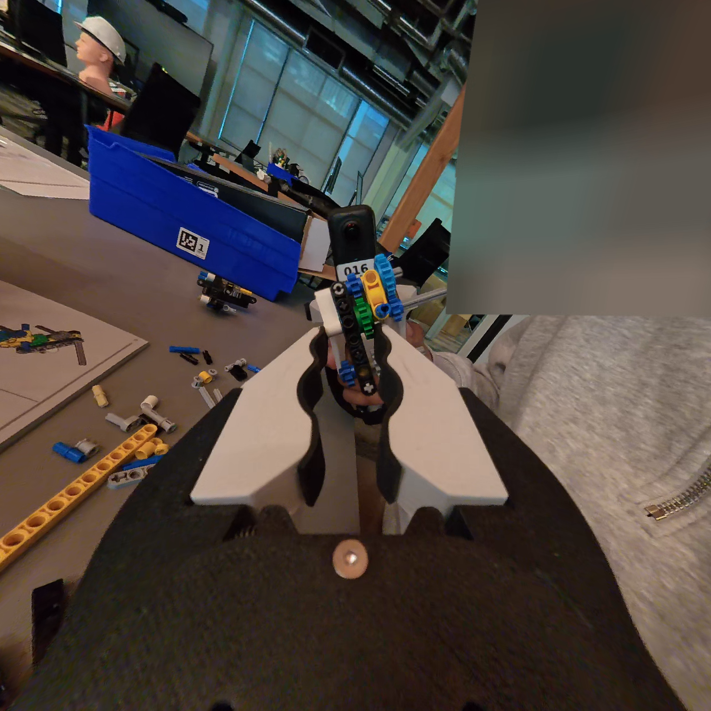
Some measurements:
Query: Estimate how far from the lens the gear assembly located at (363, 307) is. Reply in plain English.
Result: Looks like 14.4cm.
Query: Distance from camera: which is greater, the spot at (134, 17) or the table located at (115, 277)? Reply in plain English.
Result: The spot at (134, 17) lies farther out.
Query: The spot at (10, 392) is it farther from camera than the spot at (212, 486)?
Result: Yes
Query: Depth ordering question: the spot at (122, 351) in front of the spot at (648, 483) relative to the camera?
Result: No
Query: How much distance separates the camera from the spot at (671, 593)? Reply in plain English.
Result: It's roughly 12.8cm from the lens.
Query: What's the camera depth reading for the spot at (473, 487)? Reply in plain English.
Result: About 6.5cm.
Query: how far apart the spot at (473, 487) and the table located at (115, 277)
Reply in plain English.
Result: Approximately 39.0cm.
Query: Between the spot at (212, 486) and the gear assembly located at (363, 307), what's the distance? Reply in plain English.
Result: I'd say 10.1cm.
